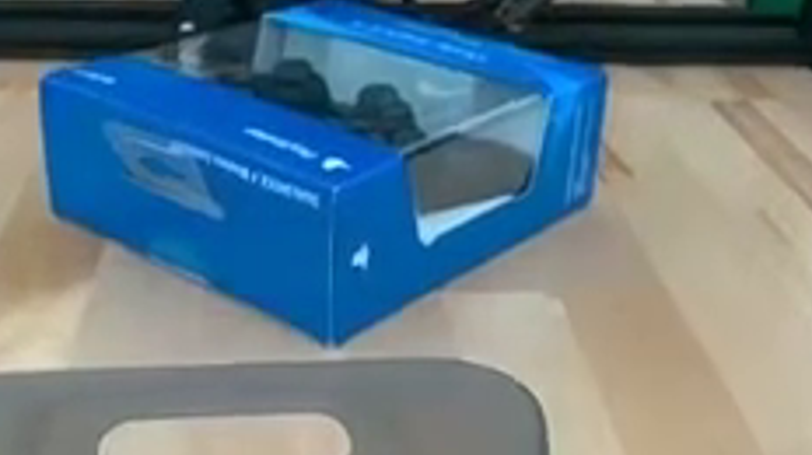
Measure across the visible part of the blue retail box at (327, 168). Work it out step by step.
Actual size ≈ 22.6 cm
Edges: (44, 94), (548, 227)
Size in pixels = √((548 − 44)² + (227 − 94)²) = 521 px
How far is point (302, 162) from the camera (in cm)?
41.9
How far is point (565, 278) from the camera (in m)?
0.482
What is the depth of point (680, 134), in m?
0.639
